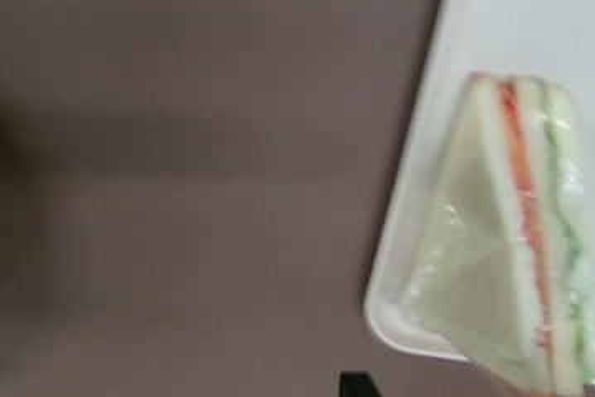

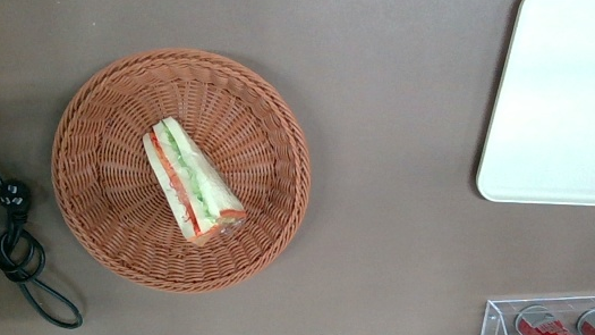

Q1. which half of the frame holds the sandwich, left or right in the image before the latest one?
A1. right

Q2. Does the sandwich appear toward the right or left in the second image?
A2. left

